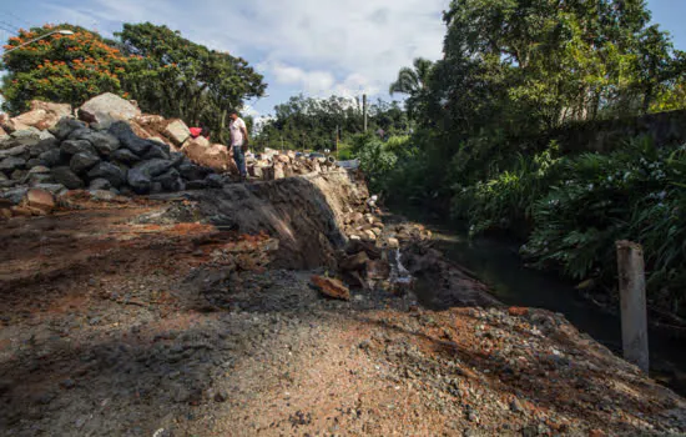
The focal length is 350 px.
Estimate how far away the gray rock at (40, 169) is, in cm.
639.1
